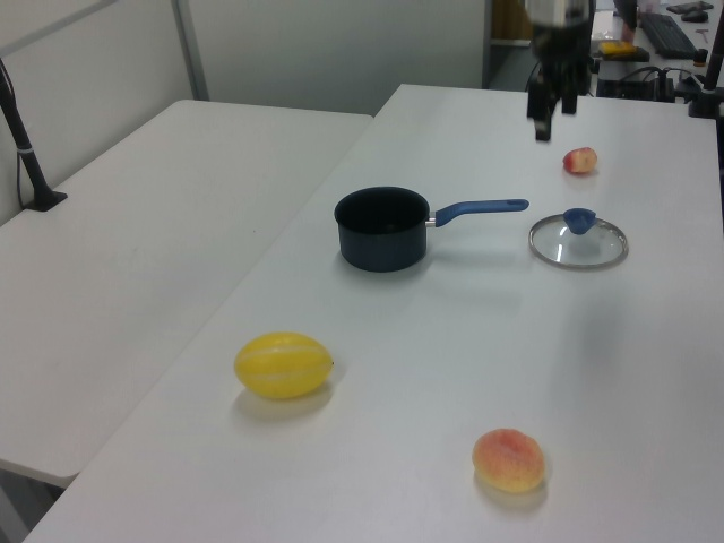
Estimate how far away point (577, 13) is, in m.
0.868
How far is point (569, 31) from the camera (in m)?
0.898
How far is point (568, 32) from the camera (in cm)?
89.8
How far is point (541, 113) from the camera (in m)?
0.941
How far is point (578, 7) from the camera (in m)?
0.874
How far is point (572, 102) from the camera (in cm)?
103.3
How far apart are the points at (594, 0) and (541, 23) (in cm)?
7.3
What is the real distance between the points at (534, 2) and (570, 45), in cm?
7.4
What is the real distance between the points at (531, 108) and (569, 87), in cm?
11.9
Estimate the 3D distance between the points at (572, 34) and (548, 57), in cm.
4.2
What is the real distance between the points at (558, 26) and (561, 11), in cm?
6.3
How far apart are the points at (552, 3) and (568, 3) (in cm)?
1.9
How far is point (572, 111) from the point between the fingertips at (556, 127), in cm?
4.5
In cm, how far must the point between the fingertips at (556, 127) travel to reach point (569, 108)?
4.5
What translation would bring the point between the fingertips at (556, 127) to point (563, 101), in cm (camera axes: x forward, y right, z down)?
1.7, 1.7, -4.3
